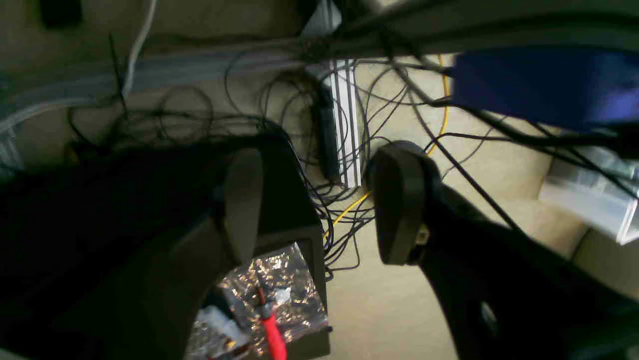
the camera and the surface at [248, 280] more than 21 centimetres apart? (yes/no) yes
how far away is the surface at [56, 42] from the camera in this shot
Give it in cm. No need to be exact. 43 centimetres
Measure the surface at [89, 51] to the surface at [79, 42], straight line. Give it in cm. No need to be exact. 2 centimetres
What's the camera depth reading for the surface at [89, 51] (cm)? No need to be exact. 44 centimetres
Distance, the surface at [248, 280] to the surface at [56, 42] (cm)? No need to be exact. 49 centimetres
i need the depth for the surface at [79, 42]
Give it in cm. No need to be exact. 44 centimetres
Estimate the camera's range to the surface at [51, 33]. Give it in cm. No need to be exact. 42 centimetres
